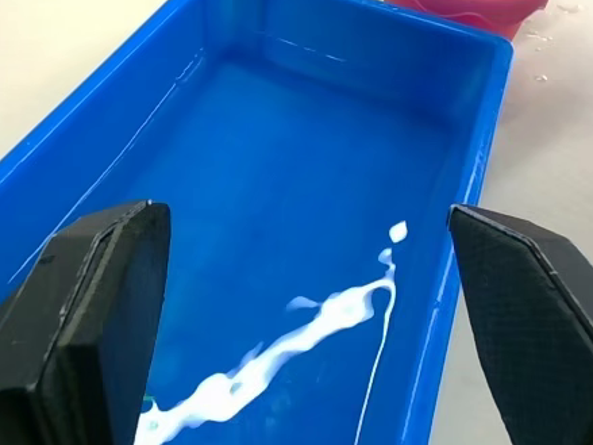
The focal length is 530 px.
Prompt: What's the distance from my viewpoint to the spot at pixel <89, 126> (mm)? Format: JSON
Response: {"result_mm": 243}

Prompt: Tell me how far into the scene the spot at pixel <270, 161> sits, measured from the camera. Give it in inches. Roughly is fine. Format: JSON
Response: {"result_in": 12}

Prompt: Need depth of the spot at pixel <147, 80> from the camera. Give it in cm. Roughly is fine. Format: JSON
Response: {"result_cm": 28}

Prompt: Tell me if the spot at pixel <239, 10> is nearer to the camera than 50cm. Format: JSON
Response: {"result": true}

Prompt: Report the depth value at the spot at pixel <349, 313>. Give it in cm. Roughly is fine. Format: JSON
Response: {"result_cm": 25}

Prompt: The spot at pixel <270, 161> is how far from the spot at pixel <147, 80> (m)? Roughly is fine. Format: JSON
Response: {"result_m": 0.08}

